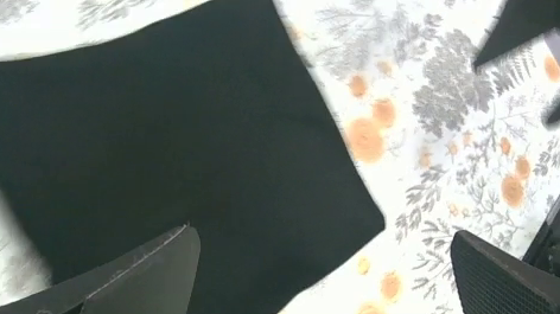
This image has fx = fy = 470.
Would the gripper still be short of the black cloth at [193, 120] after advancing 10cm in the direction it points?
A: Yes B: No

A

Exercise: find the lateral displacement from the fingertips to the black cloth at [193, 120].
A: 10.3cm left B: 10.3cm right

A

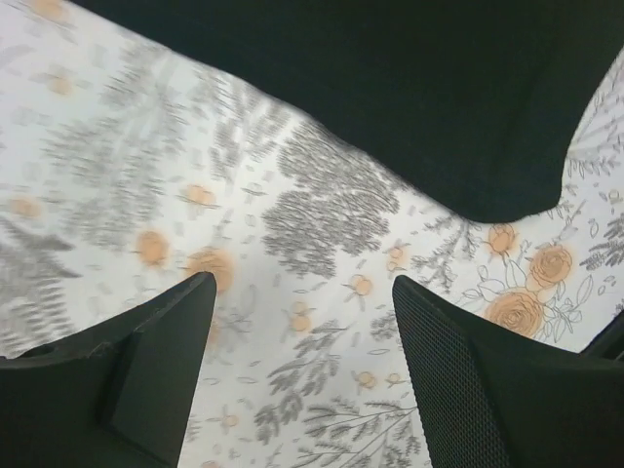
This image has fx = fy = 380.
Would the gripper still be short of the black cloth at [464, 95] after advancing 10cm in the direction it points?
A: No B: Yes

B

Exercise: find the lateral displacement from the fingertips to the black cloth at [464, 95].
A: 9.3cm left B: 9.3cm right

B

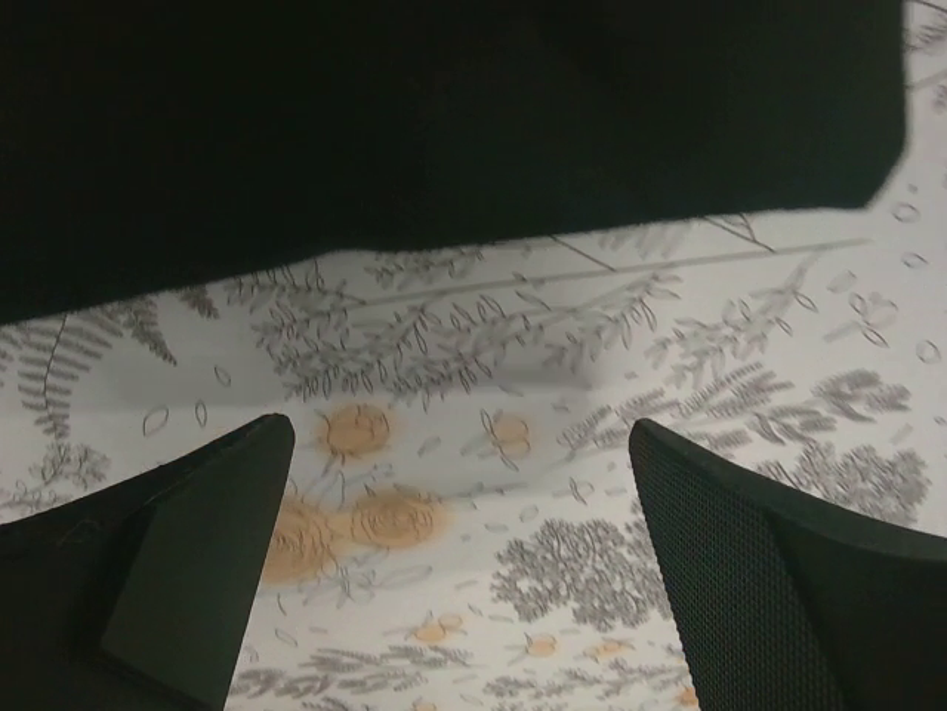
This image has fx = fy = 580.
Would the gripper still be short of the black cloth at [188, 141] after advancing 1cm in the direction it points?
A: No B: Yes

B

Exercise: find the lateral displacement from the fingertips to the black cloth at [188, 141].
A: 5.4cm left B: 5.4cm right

A

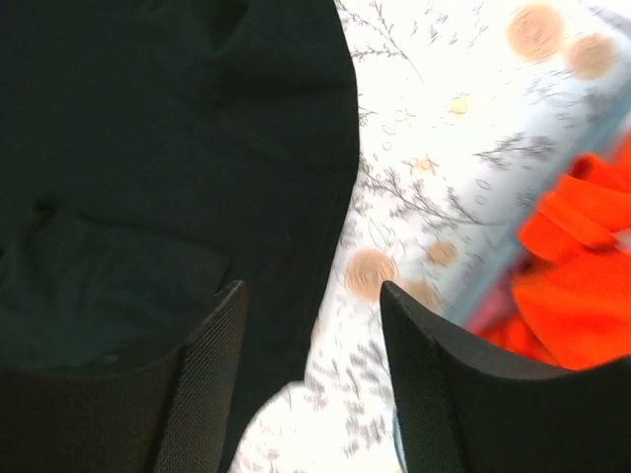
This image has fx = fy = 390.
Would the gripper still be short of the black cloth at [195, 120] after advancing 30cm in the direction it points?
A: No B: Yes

A

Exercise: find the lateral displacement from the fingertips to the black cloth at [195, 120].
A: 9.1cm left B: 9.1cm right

A

